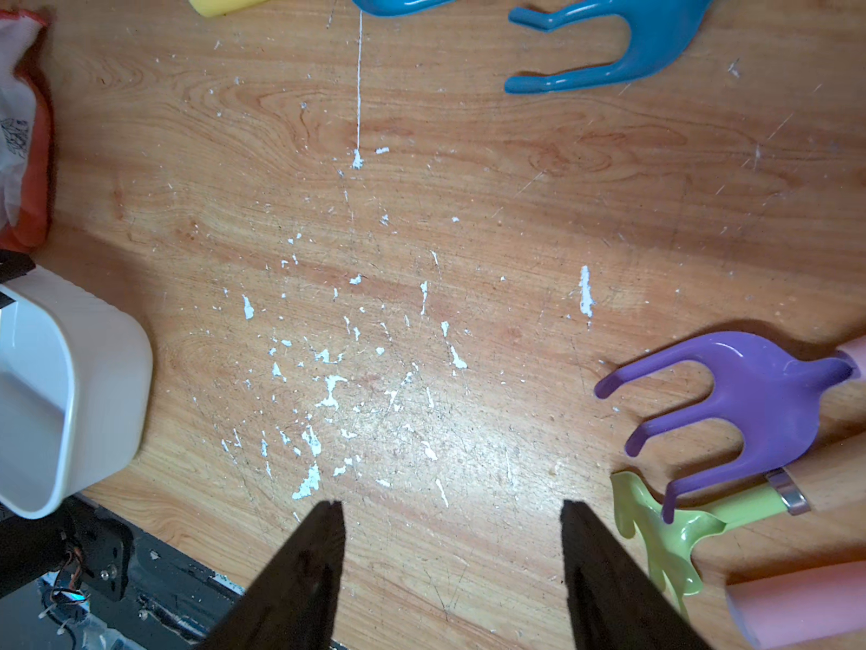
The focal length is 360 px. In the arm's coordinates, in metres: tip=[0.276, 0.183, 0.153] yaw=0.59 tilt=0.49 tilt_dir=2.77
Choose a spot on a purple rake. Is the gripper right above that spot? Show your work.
Purple rake: pixel (748, 387)
Going straight down, the gripper lands at: (528, 391)
Gap right in the picture ≈ 0.114 m
Gap up in the picture ≈ 0.012 m
Picture right, in the arm's axes = (cos(yaw), sin(yaw)) = (cos(0.59), sin(0.59)) = (0.831, 0.556)
Picture up, in the arm's axes = (-sin(yaw), cos(yaw)) = (-0.556, 0.831)
Move = gap right · picture right + gap up · picture up = 0.114 · (0.831, 0.556) + 0.012 · (-0.556, 0.831) = (0.088, 0.073) m
Goal = tip + move = (0.276, 0.183) + (0.088, 0.073) = (0.364, 0.256) m
Distance to move = √(0.088² + 0.073²) = 0.114 m
Lined up (within 0.02 m)? 0.114 ≥ 0.02, so no
